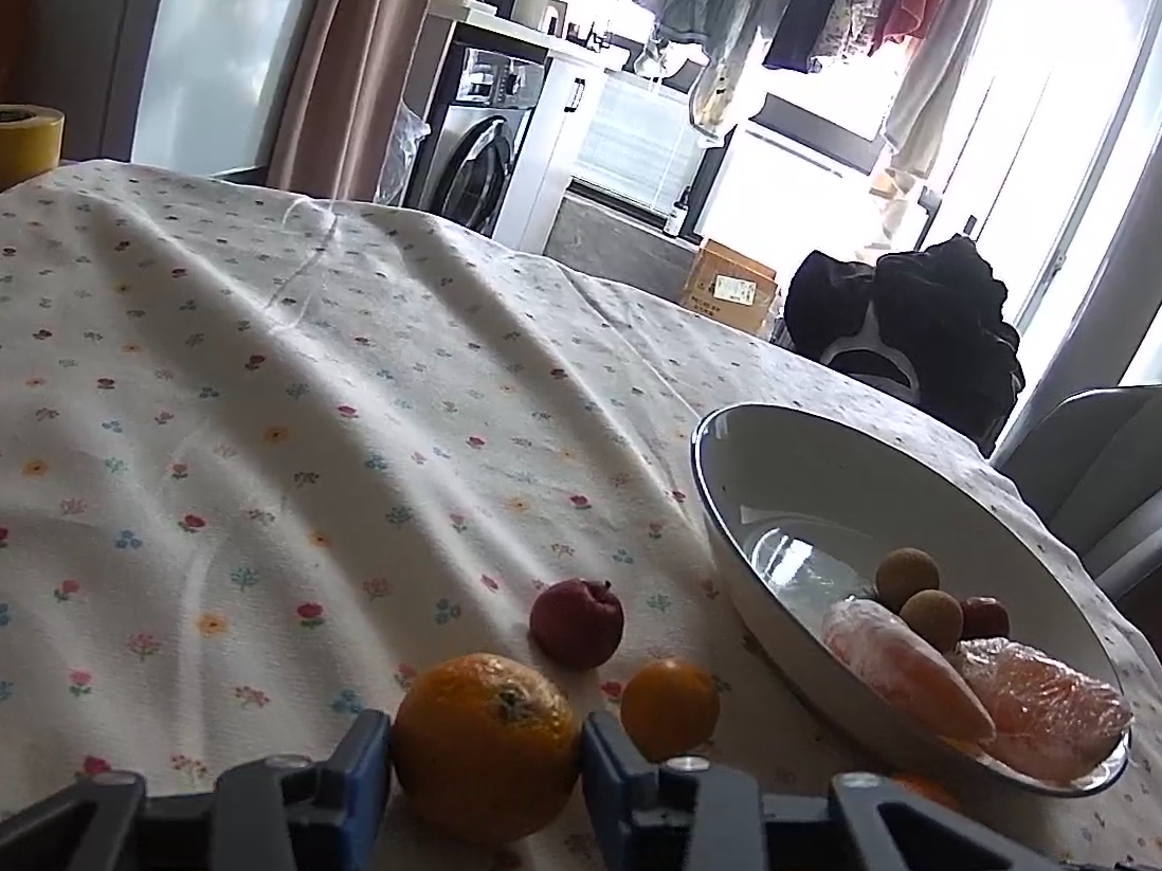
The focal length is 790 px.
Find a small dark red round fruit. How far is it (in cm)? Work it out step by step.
Position in the image: (574, 617)
Endpoints: (529, 624), (623, 624)
Size in the image = 623 − 529 = 94 px
Real size ≈ 2.5 cm
Distance from the camera = focal length × real size / size in the image = 790 × 2.5 / 94 = 21.0 cm
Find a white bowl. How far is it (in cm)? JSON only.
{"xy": [803, 497], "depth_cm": 31.3}
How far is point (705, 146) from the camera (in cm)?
248.1
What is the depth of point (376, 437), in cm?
25.1
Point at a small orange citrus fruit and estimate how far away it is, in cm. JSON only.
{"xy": [486, 736], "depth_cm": 13.2}
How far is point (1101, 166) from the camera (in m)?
1.103
